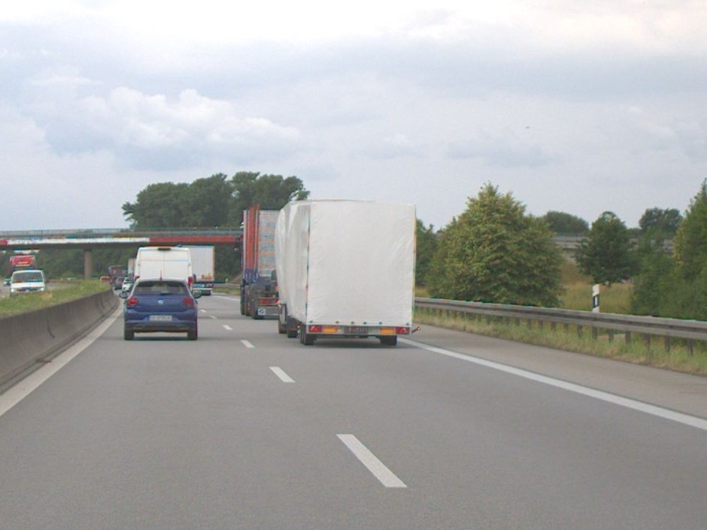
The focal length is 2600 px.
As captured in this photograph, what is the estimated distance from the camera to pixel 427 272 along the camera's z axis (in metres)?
52.6

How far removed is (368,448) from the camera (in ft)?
71.9

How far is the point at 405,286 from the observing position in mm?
52604

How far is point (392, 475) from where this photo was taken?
19090 mm

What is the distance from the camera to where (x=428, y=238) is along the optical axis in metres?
52.7

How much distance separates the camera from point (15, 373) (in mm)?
33789

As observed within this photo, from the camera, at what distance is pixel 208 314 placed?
58095mm
